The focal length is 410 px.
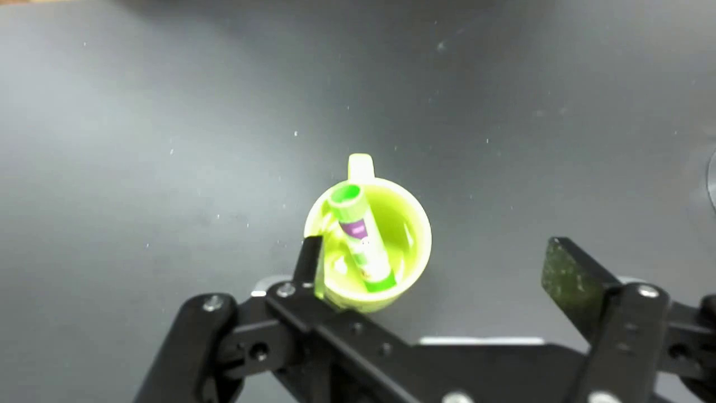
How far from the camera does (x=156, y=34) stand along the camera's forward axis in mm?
445

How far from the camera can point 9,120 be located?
0.403 meters

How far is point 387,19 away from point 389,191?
26.0 centimetres

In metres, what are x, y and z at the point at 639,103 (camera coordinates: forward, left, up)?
(0.440, -0.299, 0.107)

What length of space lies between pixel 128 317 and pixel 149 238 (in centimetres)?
6.8

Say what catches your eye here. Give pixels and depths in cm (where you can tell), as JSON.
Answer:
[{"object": "marker", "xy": [366, 247], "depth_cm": 29.5}, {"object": "handle", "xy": [362, 166]}]

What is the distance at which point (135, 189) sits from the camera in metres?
0.382

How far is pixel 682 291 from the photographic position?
0.370 metres

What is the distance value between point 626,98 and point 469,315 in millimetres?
298

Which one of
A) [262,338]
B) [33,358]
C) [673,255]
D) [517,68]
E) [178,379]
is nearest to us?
[178,379]

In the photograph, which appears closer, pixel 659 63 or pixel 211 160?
pixel 211 160

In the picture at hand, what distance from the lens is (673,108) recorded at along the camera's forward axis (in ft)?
1.443

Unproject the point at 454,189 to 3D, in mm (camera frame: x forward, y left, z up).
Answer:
(396, -91, 14)

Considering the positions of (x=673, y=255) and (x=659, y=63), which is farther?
(x=659, y=63)

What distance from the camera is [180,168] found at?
39.2cm

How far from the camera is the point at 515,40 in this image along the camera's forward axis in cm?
46.4

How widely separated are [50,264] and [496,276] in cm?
39.1

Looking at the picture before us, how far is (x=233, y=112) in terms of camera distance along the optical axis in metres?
0.416
